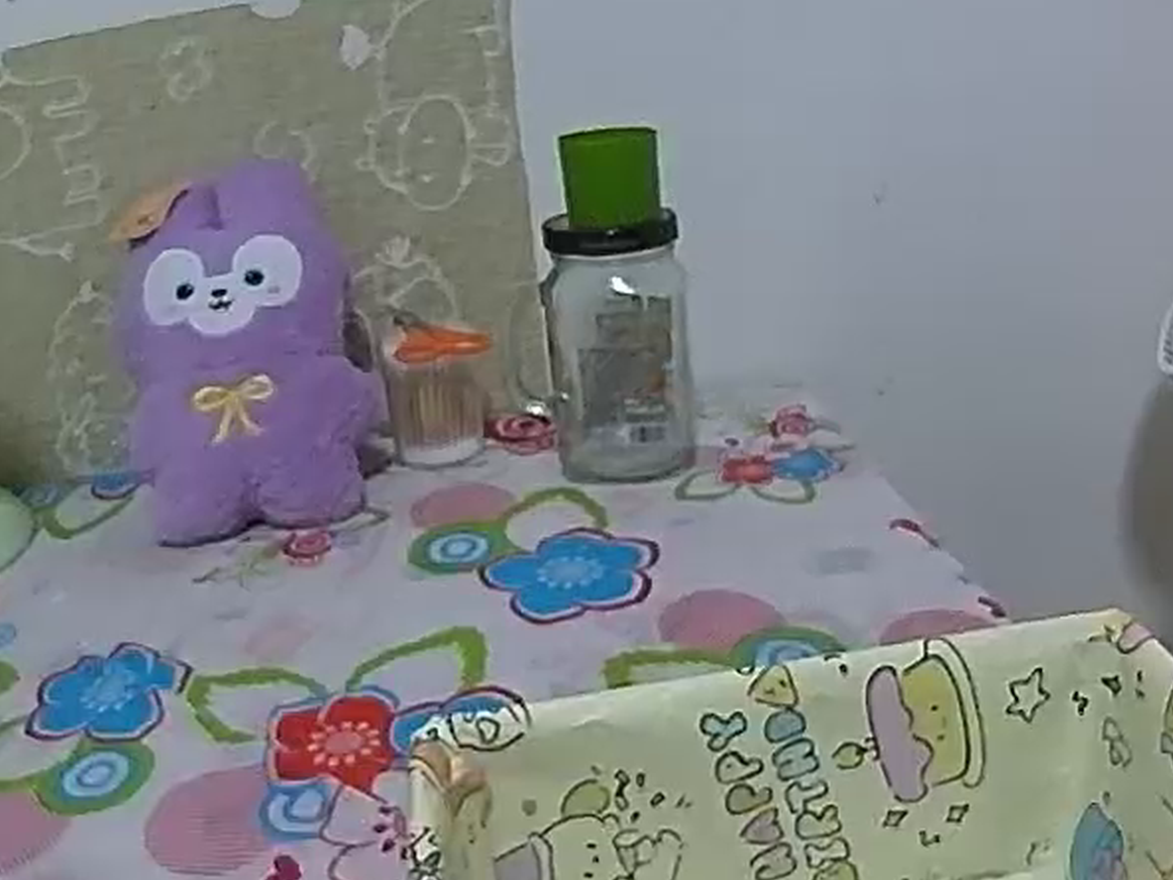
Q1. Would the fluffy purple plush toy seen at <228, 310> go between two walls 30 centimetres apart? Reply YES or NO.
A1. YES

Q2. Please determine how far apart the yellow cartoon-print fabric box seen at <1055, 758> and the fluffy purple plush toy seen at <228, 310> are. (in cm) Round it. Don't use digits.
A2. Forty-nine centimetres

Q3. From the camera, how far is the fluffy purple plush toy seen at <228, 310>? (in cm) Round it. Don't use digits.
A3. Sixty-four centimetres

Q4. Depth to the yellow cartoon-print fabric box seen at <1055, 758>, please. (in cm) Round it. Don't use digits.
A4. Thirty-one centimetres

